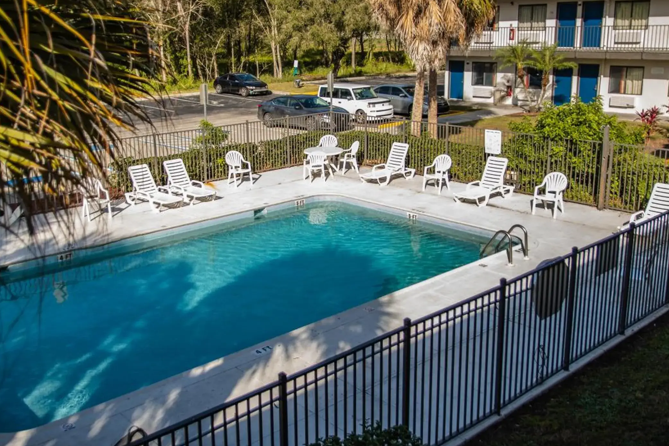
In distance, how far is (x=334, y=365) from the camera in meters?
7.29

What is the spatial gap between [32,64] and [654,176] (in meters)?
14.5

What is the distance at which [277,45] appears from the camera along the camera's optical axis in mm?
49965

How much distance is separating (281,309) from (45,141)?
30.0 feet

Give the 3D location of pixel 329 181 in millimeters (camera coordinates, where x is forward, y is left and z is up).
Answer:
(19108, 133, 1112)

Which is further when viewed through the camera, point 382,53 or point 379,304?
point 382,53

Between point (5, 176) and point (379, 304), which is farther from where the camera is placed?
point (379, 304)

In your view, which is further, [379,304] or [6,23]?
[379,304]

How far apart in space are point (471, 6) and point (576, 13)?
1570 cm

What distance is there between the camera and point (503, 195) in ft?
56.5

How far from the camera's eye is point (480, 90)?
1442 inches

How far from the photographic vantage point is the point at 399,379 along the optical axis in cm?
799

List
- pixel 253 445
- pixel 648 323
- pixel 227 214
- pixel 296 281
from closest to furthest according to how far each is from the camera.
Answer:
pixel 253 445 → pixel 648 323 → pixel 296 281 → pixel 227 214

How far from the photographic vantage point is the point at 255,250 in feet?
48.8

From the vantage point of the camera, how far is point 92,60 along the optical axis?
10.2 ft

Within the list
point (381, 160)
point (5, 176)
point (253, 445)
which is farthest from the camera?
point (381, 160)

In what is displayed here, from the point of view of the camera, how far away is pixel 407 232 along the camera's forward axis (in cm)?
1578

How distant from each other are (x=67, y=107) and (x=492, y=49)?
33440mm

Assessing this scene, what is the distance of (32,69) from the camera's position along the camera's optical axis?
9.82 ft

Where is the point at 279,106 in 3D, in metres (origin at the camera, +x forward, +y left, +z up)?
(29.29, 2.28, 4.84)

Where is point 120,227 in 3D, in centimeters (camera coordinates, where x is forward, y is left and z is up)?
(1505, 459, -9)

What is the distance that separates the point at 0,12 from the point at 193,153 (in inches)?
624

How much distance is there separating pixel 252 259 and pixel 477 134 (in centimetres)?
1222
